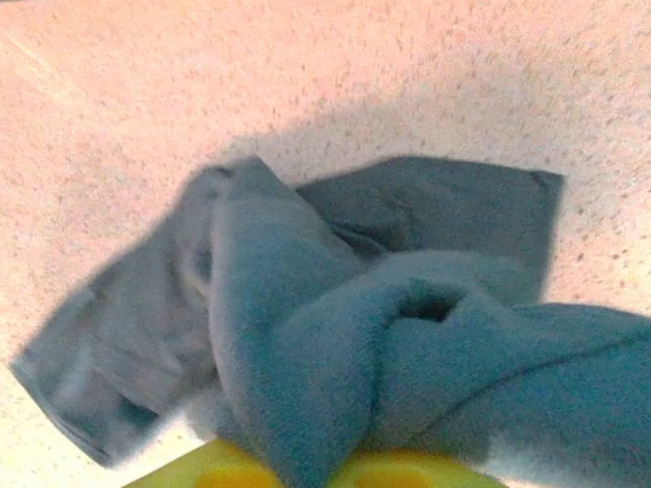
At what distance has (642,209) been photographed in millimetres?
340

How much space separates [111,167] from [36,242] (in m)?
0.103

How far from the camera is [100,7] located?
56.4 centimetres

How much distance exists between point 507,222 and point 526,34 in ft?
0.502

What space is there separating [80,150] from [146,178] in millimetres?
93

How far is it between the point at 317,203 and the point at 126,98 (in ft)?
0.816

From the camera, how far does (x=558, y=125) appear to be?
0.373 m

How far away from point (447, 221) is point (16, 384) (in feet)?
1.280

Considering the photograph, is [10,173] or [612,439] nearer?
[612,439]

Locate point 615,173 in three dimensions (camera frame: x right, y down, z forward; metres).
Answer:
(0.192, -0.047, 0.352)

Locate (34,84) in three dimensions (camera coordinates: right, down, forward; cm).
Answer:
(-32.0, -17.5, 55.9)

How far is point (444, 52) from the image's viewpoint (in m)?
0.418

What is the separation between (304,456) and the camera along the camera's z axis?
0.073m

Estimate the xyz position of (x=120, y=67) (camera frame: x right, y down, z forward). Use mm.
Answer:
(-209, -180, 525)

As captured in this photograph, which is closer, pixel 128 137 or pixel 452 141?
pixel 452 141

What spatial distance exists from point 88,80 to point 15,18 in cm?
17.6

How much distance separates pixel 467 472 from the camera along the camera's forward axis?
6.9 centimetres

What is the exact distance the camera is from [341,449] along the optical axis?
76mm

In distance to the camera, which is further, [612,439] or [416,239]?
[416,239]

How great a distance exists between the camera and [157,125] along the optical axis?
19.16 inches

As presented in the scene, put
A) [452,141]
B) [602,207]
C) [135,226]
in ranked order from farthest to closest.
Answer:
[135,226]
[452,141]
[602,207]

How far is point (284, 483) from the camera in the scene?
68mm

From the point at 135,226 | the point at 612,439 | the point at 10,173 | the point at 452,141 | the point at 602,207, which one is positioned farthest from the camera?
the point at 10,173
